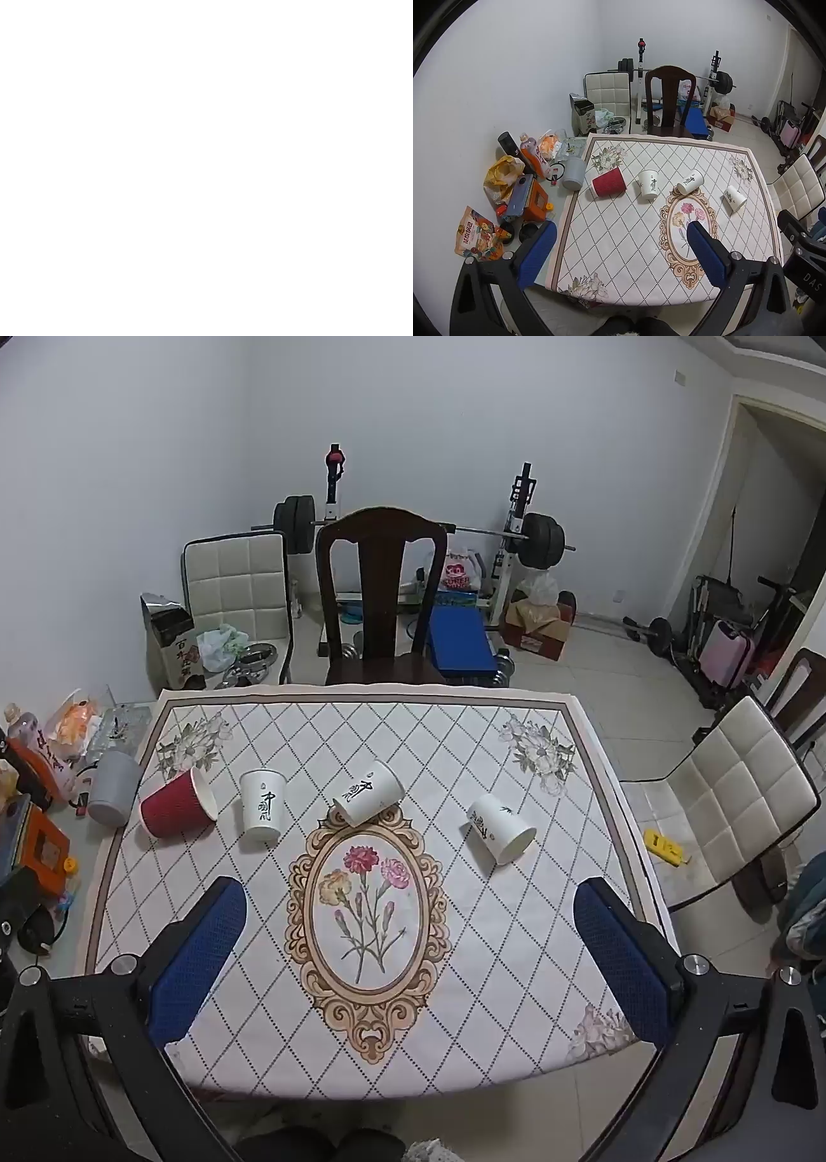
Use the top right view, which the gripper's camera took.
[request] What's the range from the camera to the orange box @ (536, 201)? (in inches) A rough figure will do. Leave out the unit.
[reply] 19
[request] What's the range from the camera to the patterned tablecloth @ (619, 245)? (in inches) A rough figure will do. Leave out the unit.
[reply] 18
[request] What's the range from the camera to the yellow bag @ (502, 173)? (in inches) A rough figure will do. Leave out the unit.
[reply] 17
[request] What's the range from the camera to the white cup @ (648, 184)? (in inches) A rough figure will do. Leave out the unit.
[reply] 21
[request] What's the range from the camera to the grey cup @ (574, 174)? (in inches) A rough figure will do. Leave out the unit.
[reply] 22
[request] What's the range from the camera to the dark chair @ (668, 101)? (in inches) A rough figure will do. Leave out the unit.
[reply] 45
